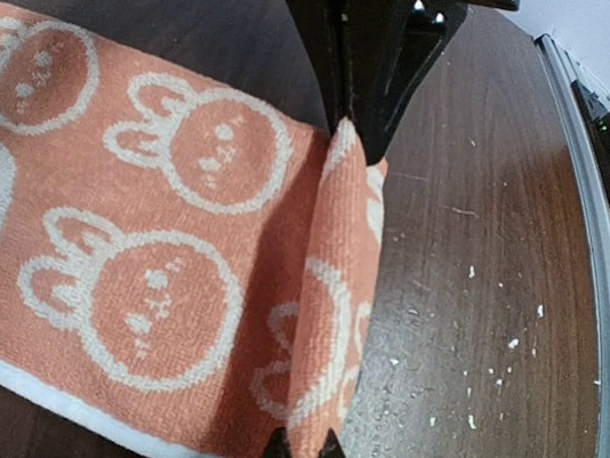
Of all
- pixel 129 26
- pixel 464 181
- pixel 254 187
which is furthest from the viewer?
pixel 464 181

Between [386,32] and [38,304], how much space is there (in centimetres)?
12.7

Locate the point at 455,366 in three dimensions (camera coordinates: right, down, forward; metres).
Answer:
(0.062, 0.056, 0.143)

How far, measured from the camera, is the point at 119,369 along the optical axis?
8.9cm

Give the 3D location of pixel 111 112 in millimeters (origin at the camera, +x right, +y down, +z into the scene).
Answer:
(-69, -43, 122)

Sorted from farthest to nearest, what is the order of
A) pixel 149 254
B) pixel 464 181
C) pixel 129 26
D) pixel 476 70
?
pixel 476 70 → pixel 464 181 → pixel 129 26 → pixel 149 254

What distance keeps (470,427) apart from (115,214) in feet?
0.508

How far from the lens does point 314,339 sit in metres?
0.089

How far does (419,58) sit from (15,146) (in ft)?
0.494

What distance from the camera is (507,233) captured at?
0.191 metres

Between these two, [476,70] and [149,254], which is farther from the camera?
[476,70]

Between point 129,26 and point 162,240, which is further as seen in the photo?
point 129,26

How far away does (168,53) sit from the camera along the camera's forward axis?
163mm

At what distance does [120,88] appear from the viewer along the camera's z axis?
0.126 metres

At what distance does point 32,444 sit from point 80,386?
3.1cm

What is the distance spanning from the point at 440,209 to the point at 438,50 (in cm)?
7.5

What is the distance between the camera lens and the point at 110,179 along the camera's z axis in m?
0.114

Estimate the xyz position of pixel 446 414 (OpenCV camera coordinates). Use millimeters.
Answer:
(56, 72, 132)

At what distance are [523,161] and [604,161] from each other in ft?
0.491

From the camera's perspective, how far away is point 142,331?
9.6cm

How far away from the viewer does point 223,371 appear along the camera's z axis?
0.101 m

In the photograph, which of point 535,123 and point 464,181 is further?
point 535,123

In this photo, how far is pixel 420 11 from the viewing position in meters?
0.117
